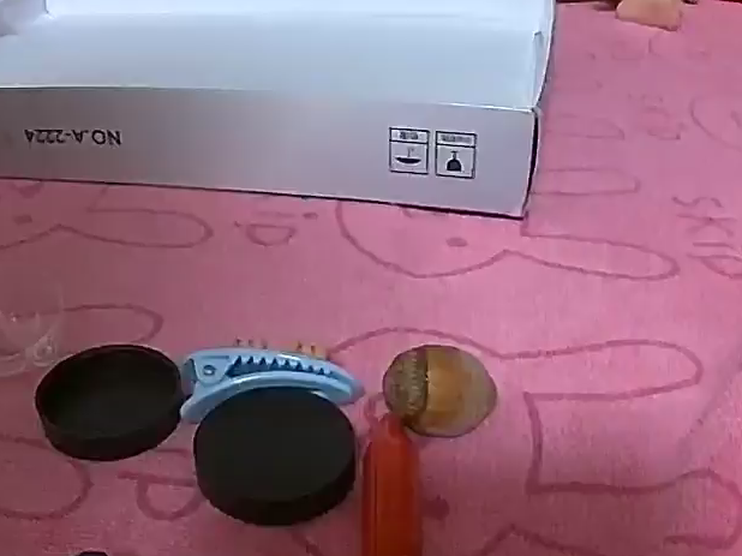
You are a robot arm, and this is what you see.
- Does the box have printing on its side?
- yes, text and symbols
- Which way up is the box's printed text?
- upside down
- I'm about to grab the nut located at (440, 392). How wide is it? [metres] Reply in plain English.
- To fit around the nut located at (440, 392), the fingers should spread 0.026 m.
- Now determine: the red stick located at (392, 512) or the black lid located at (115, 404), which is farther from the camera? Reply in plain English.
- Ranking the red stick located at (392, 512) and the black lid located at (115, 404) by depth, the farther comes out as the black lid.
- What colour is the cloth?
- The cloth is pink.
